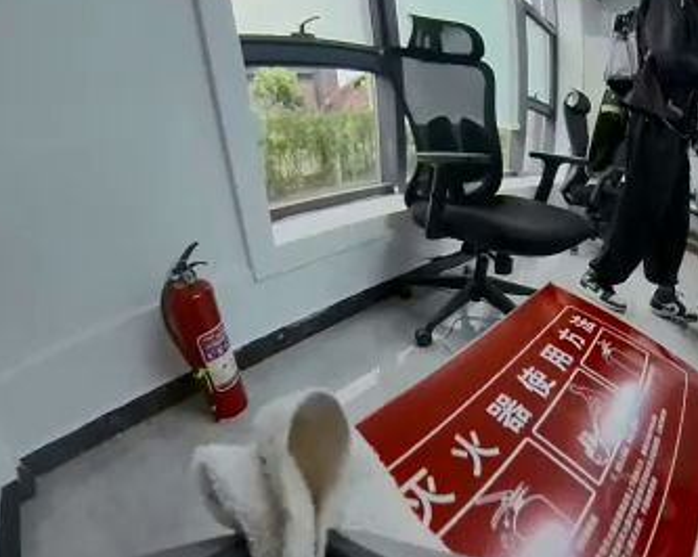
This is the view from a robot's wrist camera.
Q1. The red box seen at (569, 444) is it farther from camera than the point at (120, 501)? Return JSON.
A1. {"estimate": false}

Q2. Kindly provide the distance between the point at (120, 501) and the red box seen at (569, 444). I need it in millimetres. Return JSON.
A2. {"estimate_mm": 916}

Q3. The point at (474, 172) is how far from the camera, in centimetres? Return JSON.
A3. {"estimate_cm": 134.5}

